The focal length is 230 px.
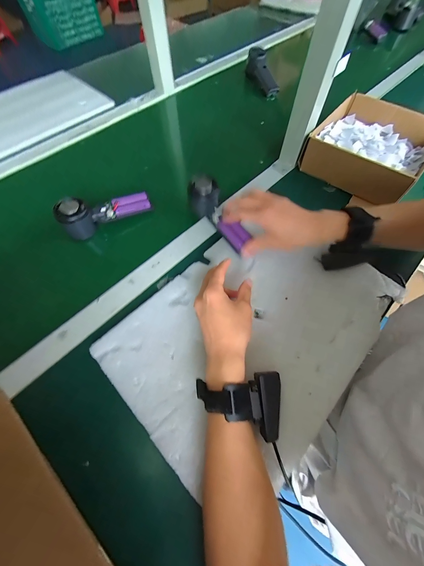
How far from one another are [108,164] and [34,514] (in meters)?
0.790

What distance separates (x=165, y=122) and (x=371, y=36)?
0.839 metres

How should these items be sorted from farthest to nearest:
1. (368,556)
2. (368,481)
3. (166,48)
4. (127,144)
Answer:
(127,144) → (166,48) → (368,481) → (368,556)

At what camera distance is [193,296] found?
1.168 ft

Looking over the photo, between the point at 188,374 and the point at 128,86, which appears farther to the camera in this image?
the point at 128,86

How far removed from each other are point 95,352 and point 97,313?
7.0 centimetres

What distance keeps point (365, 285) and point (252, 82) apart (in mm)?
679

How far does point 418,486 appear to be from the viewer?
17.8 cm

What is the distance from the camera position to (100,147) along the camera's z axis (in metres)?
0.663

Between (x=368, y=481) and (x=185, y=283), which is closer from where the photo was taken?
(x=368, y=481)

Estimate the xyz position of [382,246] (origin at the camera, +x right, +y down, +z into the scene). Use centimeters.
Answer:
(26.8, -5.8, 35.6)

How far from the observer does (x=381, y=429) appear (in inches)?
9.35

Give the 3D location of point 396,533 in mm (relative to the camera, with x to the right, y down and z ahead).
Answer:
(148, 200, 181)

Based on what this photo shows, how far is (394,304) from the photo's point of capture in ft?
1.173

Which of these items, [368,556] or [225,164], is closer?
[368,556]

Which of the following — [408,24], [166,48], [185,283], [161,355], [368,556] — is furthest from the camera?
[408,24]

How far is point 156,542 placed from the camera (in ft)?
0.801

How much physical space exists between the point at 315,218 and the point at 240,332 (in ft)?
0.661

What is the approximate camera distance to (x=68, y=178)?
74.6 cm

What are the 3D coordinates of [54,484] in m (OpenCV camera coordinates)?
(-0.175, 0.223, 0.250)

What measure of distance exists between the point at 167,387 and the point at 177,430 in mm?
50

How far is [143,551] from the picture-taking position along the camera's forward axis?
238 mm

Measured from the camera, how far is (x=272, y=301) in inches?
13.84
